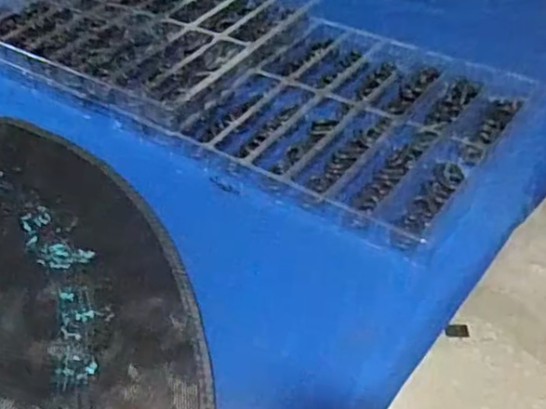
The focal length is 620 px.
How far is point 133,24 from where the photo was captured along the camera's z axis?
89.4 cm

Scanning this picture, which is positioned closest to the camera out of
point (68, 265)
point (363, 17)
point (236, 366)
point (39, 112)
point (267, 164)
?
point (236, 366)

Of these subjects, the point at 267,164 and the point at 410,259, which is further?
the point at 267,164

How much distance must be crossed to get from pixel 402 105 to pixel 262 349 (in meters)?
0.387

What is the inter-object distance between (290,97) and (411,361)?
1.245ft

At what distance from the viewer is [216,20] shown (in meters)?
0.900

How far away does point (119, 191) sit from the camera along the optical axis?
687 millimetres

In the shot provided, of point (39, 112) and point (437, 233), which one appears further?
point (39, 112)

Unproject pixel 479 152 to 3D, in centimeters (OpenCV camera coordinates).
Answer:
(22.5, -5.5, 74.1)

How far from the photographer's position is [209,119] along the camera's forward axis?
2.544ft

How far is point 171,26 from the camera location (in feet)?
2.894

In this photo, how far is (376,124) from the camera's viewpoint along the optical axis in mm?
763

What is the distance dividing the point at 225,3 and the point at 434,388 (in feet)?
2.960

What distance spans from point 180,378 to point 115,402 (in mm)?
58

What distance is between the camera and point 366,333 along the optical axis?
1.833 ft

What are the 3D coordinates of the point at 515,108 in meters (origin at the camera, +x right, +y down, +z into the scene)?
(0.286, -0.113, 0.812)

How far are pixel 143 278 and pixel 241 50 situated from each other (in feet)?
1.236

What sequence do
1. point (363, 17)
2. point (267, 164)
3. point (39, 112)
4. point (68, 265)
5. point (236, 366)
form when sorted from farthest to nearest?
1. point (363, 17)
2. point (39, 112)
3. point (267, 164)
4. point (68, 265)
5. point (236, 366)

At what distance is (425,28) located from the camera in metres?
0.986

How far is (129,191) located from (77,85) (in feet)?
0.637

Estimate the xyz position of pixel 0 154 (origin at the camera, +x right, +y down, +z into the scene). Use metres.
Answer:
(-0.348, -0.064, 0.750)

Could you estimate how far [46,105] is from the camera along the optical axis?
0.801 meters

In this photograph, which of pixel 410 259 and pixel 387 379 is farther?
pixel 410 259
